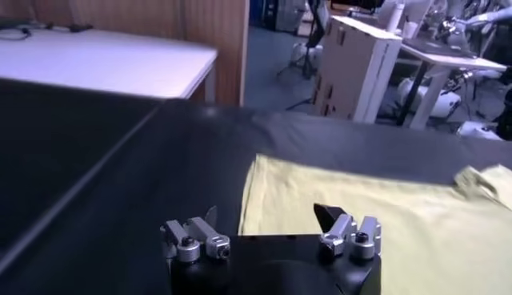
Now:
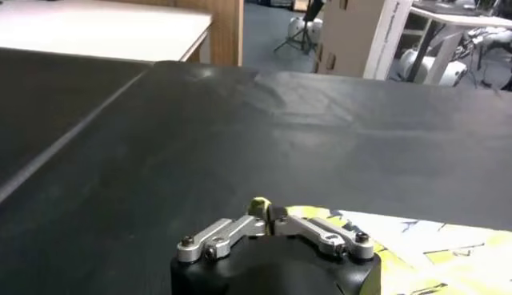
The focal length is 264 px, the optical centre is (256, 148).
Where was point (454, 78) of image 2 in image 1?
[449, 109]
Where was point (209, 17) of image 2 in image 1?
[214, 52]
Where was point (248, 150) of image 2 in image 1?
[241, 188]
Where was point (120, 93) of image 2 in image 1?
[134, 130]
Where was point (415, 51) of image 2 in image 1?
[411, 81]
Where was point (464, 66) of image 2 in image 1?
[458, 97]
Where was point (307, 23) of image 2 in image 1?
[309, 49]
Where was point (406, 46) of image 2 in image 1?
[403, 75]
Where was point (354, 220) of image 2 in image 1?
hidden
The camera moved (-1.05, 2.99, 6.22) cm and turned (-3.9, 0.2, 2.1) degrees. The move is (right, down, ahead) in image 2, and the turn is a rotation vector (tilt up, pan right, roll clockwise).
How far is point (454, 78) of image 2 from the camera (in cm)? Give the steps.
Match in image 1: (449, 109)
Lens distortion: small
Corrected for the turn = (449, 109) rotated by (3.9, -0.2, -2.1) degrees = (448, 83)
Disparity in x = 448 - 454 = -6 px, too small to triangulate
Depth by eye ≈ 247.3 cm
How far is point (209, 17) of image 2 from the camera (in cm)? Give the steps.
Match in image 1: (214, 52)
Lens distortion: small
Corrected for the turn = (214, 52) rotated by (3.9, -0.2, -2.1) degrees = (208, 33)
Disparity in y = 33 - 17 = 16 px
Pixels from centre = 33 - 148 = -115 px
Depth = (focal length · move down - pixels from centre · move ahead) / disparity = (264 · 2.99 - (-115) · 6.22) / 16 = (789.36 - (-715.3)) / 16 = 1504.66 / 16 = 94.0 cm
